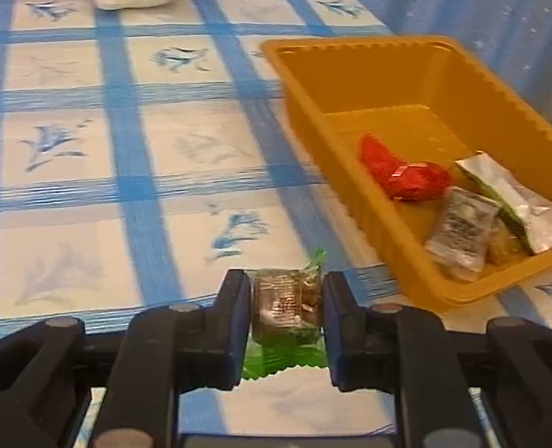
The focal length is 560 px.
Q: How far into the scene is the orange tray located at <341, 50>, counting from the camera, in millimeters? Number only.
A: 484
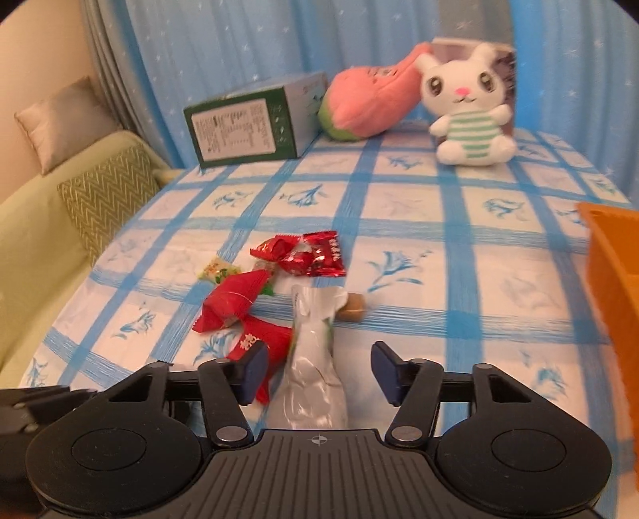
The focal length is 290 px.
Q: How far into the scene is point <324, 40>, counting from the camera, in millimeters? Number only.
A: 618
